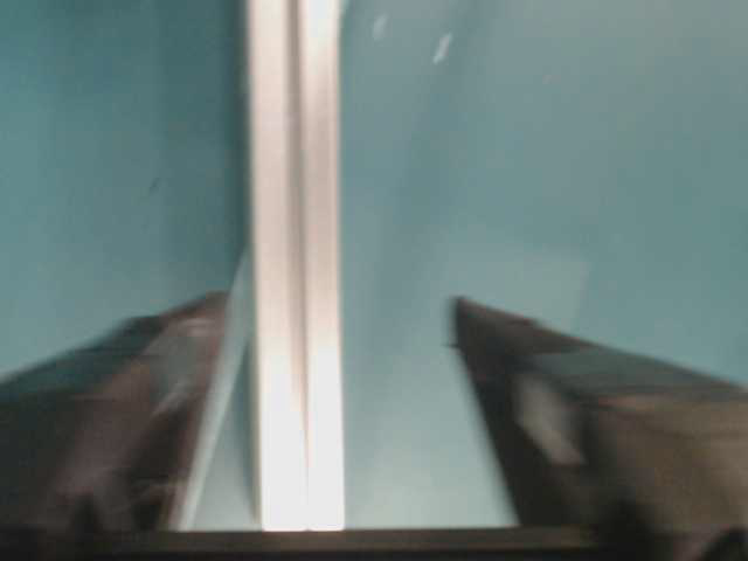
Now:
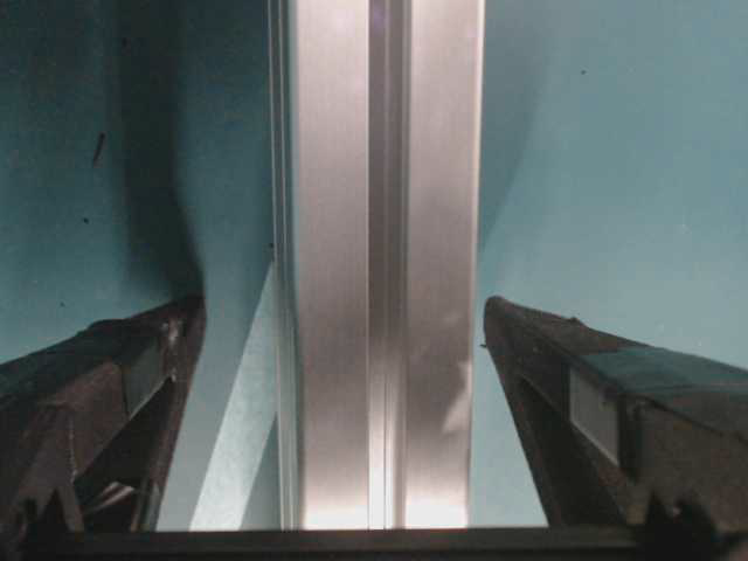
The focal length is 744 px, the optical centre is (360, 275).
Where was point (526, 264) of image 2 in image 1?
[383, 253]
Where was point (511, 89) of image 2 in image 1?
[369, 160]
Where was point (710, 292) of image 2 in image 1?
[488, 268]
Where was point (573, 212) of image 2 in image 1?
[407, 224]
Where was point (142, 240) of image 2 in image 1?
[175, 240]
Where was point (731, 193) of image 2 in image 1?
[495, 213]
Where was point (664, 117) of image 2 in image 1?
[454, 173]
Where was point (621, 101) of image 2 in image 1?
[429, 165]
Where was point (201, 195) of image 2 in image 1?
[207, 216]
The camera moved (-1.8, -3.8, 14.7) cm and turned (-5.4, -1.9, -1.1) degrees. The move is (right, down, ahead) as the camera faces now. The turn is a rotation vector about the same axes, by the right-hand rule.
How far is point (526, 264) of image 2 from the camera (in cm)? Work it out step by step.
Same point in image 1: (383, 253)
Lens distortion: small
Corrected for the turn = (383, 253) rotated by (5.4, 1.9, 1.1) degrees = (409, 183)
Parallax in x = 409 - 526 = -117 px
Pixels from centre = 409 - 360 = 49 px
Depth = (focal length * move right - pixels from centre * move ahead) / parallax = (744 * (-1.8) - 49 * 14.7) / (-117) = (-1339.2 - 720.3) / (-117) = -2059.5 / (-117) = 17.6 cm
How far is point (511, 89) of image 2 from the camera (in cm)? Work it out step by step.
Same point in image 1: (369, 160)
Lens distortion: small
Corrected for the turn = (369, 160) rotated by (5.4, 1.9, 1.1) degrees = (397, 87)
Parallax in x = 397 - 511 = -114 px
Pixels from centre = 397 - 360 = 37 px
Depth = (focal length * move right - pixels from centre * move ahead) / parallax = (744 * (-1.8) - 37 * 14.7) / (-114) = (-1339.2 - 543.9) / (-114) = -1883.1 / (-114) = 16.5 cm
